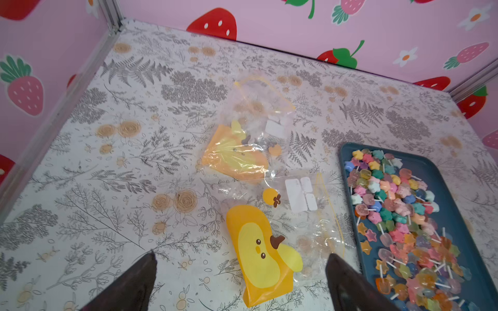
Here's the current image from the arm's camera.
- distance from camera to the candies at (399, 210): 33.0 cm
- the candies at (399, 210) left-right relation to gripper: Right
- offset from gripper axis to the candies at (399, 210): 29.8 cm right and 13.9 cm down
